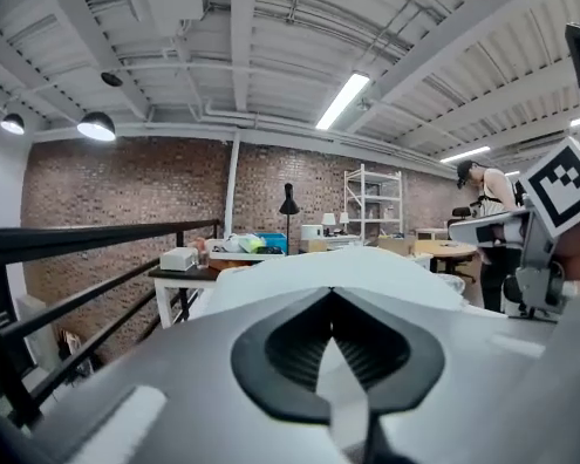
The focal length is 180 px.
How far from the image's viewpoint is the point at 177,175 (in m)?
2.810

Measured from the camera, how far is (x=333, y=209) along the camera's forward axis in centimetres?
334.7

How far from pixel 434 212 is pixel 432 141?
2.002 metres

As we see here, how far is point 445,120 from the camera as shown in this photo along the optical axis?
6.596ft

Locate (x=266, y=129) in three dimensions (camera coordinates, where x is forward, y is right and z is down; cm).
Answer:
(299.2, -49.8, -188.2)

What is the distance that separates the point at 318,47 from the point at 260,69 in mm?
732

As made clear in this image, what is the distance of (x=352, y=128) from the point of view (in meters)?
2.577

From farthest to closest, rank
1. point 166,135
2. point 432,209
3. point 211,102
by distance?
1. point 432,209
2. point 166,135
3. point 211,102

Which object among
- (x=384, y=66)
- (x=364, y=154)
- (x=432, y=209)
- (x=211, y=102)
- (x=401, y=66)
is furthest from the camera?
(x=432, y=209)

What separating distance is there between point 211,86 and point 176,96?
76.1 centimetres

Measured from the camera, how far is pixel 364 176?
286.5 cm

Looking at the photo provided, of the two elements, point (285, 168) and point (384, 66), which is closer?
point (384, 66)

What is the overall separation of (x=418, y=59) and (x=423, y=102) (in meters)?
1.273

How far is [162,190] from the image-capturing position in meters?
2.783

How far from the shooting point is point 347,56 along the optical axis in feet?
4.611

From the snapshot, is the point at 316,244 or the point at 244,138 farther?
the point at 244,138

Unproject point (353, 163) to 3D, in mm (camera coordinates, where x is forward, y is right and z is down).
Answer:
(3361, 1308, -1434)

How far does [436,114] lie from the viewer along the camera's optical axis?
2073 mm

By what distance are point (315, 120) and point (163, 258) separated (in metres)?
3.287

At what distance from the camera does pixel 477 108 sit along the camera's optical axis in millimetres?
1379

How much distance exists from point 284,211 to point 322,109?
252.8 cm

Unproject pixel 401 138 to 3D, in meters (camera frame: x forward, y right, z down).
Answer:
(3.136, 2.483, -2.081)

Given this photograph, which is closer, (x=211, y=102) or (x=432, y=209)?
(x=211, y=102)
